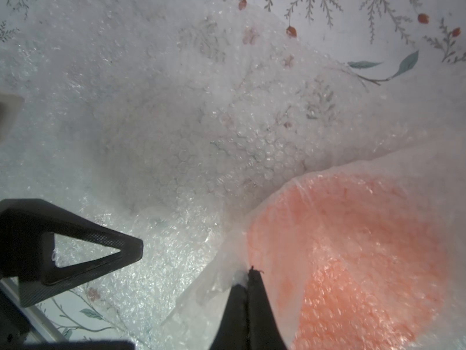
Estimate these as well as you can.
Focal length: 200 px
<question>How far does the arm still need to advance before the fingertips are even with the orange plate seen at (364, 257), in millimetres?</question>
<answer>59 millimetres</answer>
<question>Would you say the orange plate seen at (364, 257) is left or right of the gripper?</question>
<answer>right</answer>
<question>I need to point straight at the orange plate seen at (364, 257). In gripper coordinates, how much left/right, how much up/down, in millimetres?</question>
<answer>right by 100 millimetres, down by 50 millimetres</answer>
